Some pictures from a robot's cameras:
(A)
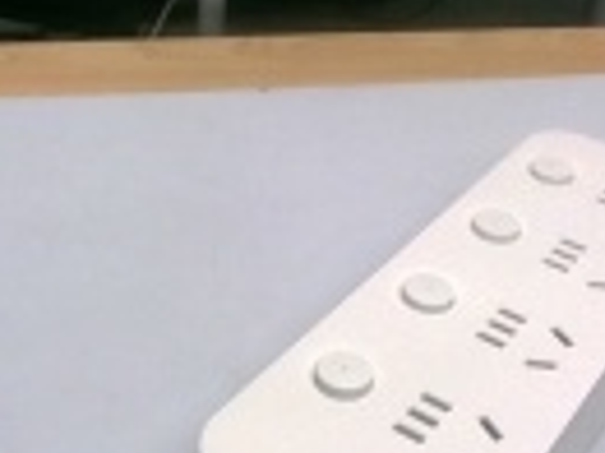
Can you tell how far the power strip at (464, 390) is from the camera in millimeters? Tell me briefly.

Looks like 250 mm.

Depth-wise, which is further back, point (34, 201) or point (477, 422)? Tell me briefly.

Point (34, 201), I'd say.

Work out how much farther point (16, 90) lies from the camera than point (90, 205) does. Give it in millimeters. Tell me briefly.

Roughly 116 mm farther from the camera.

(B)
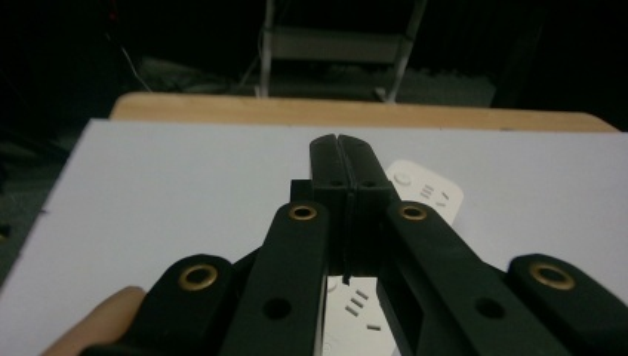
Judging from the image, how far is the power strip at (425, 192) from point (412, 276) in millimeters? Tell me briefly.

Somewhere around 223 mm.

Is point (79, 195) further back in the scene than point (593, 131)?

nope

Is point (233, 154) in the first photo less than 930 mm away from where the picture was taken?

yep

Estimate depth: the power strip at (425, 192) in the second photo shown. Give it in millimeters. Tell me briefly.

It's 274 mm away.

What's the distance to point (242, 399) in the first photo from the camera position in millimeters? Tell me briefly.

244 mm, roughly.

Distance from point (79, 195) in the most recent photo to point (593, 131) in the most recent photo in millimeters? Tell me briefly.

The distance is about 737 mm.

